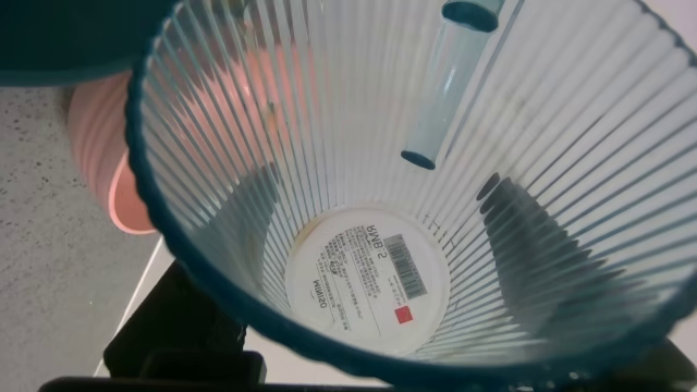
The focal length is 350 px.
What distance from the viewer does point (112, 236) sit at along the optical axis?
367mm

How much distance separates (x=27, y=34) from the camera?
9.9cm

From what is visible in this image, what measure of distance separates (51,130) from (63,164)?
0.037m

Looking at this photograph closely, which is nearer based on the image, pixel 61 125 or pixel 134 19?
pixel 134 19

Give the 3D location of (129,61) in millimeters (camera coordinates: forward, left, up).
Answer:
(114, 71, 45)

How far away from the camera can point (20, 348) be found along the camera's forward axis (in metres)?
0.366

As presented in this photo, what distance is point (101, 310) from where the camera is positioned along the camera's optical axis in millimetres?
480

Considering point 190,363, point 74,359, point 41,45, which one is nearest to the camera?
point 190,363

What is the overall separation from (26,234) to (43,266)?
0.059 m

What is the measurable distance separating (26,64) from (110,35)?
0.093 feet

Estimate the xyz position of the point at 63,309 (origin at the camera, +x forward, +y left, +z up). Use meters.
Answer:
(0.387, 0.312, -0.121)

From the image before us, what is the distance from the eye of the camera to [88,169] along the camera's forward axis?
183 mm

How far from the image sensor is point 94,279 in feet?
1.299

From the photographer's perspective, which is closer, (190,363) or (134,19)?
(190,363)

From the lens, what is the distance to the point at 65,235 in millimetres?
297

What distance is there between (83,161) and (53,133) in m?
0.055

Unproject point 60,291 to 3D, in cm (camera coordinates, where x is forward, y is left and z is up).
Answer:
(35.4, 28.9, -9.2)

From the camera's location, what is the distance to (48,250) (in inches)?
11.49

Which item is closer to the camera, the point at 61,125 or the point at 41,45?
the point at 41,45

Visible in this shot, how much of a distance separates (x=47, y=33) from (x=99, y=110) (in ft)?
0.255

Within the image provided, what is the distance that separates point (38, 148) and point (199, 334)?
0.217m

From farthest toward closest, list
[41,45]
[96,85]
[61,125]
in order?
[61,125], [96,85], [41,45]

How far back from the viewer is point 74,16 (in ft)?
0.363
